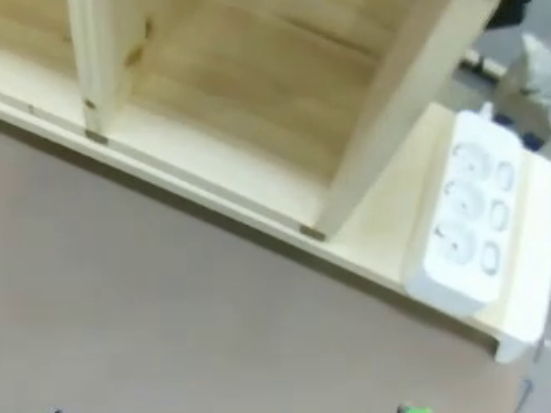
**Question:** What depth does the camera see the spot at pixel (399, 137) at in centimeters? A rough figure will do.
**Answer:** 34 cm.

**Question:** Quick check: how far is the white power strip at (477, 205) from the spot at pixel (25, 403) in centimeters? A rough figure will do.
**Answer:** 40 cm.

**Question:** is the camera less than 67 cm away from the white power strip at (477, 205)
**Answer:** Yes.

**Question:** Is the spot at pixel (535, 106) further away from the camera than the spot at pixel (475, 243)?
**Answer:** Yes.

**Question:** Of the spot at pixel (25, 403) and the spot at pixel (452, 22), which sits deeper in the scene?
**Answer:** The spot at pixel (25, 403).

**Question:** How far away from the viewer does the spot at pixel (90, 200) sit in centimeters? A rough figure will do.
**Answer:** 51 cm.

**Question:** Any idea how far the spot at pixel (475, 243) is from the spot at pixel (210, 233) in centimeters? A rough figure will do.
**Answer:** 22 cm.

**Question:** How far is the spot at pixel (90, 200) from the spot at pixel (452, 22) in centimeters? A rough figure will do.
**Answer:** 36 cm.

